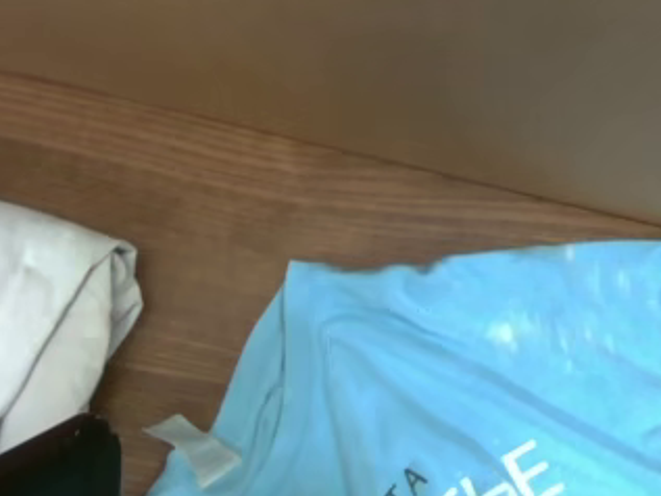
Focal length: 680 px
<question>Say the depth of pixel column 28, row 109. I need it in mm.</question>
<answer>478 mm.</answer>
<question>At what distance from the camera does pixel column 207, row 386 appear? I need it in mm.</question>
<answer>415 mm.</answer>
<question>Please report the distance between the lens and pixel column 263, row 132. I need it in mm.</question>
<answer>467 mm.</answer>
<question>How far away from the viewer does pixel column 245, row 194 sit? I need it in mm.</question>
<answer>454 mm.</answer>
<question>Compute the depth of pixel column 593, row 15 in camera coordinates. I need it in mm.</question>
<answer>254 mm.</answer>
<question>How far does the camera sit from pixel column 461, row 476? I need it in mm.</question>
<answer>389 mm.</answer>
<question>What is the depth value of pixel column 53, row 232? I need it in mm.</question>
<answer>376 mm.</answer>
